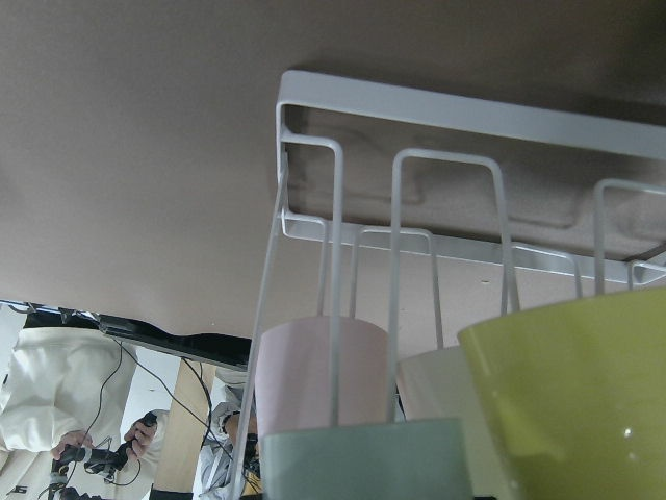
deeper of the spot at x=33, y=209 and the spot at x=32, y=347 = spot at x=32, y=347
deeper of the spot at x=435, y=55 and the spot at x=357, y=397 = spot at x=357, y=397
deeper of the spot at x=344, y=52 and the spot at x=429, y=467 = spot at x=344, y=52
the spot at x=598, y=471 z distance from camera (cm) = 13
